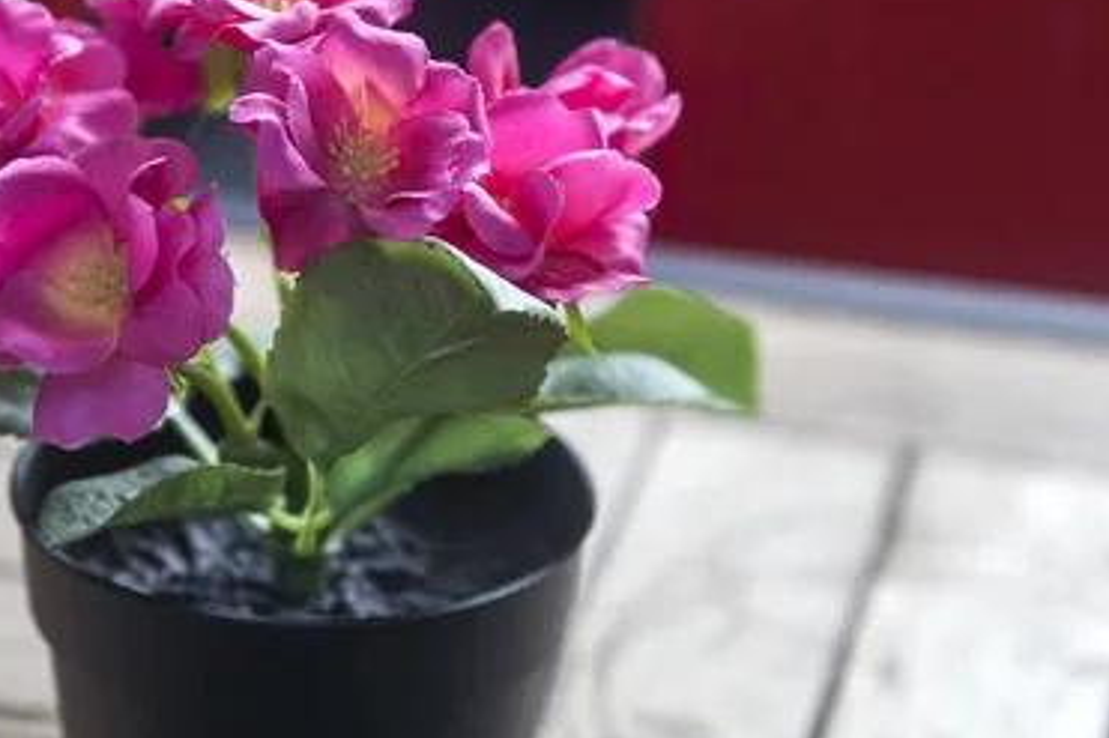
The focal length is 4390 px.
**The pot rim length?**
9.6 cm.

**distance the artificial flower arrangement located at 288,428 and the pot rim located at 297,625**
3.5 cm.

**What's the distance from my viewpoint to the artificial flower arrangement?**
73.7 cm.

